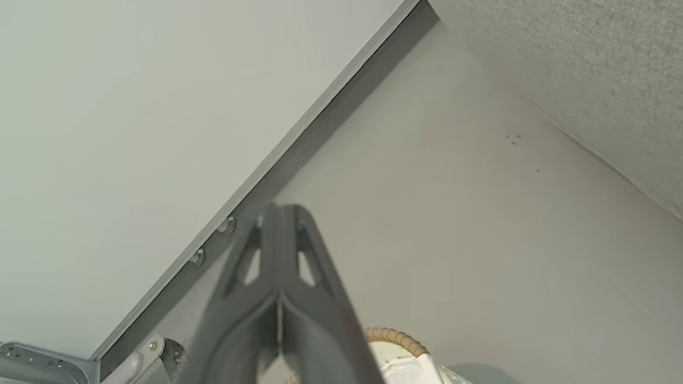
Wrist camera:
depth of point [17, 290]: 78.6 cm
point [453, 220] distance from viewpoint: 62.1 cm
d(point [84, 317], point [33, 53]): 49.2 cm
